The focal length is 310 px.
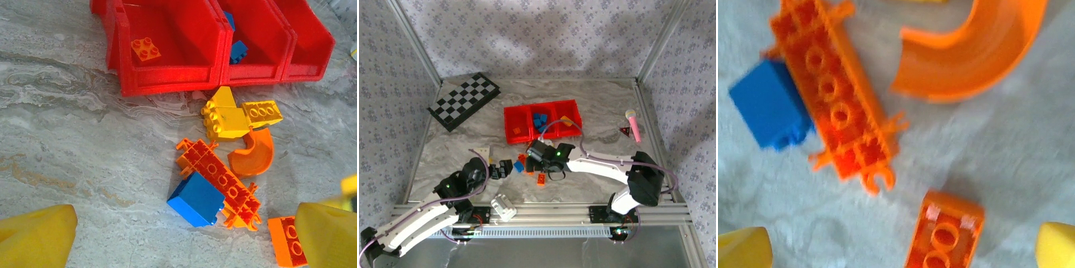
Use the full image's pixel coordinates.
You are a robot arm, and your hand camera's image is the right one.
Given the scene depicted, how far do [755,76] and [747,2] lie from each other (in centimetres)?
6.5

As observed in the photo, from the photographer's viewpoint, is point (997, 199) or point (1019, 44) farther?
point (997, 199)

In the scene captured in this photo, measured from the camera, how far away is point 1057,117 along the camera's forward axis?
6.09 inches

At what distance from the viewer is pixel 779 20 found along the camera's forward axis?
0.165 m

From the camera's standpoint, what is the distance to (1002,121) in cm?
16.2

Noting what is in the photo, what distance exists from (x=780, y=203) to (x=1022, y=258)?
0.152 metres

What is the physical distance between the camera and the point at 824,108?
0.165 metres

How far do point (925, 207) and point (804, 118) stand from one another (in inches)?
3.07

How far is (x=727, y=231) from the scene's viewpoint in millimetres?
224

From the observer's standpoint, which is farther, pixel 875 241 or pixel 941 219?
pixel 875 241

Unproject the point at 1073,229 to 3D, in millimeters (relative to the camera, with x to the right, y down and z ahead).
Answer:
(48, 26, 84)

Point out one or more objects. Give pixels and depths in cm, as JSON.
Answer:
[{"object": "small orange brick", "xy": [943, 245], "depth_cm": 15.7}]

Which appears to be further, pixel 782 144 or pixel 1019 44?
pixel 782 144

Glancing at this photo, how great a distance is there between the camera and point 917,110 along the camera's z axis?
174 millimetres

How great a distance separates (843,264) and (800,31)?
0.473 ft

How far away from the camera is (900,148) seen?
0.589 ft

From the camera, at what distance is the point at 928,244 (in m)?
0.164

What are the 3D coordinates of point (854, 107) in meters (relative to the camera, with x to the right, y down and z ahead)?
(-0.022, -0.014, 0.162)
